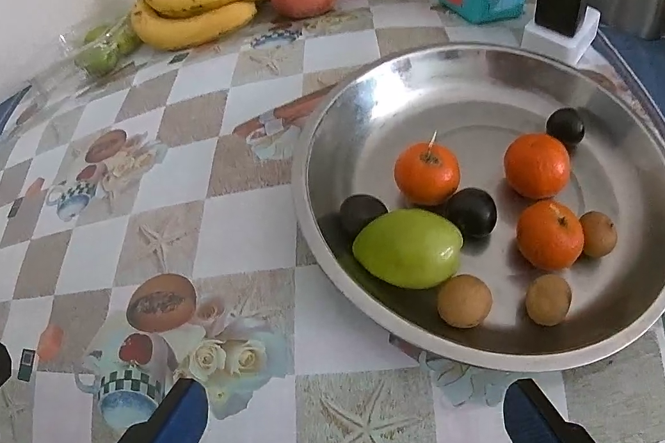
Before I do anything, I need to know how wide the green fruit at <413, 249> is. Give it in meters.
0.051
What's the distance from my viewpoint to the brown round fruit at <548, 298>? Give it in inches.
6.7
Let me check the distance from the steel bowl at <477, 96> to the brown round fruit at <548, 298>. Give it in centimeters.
16.4
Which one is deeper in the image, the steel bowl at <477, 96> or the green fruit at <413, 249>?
steel bowl
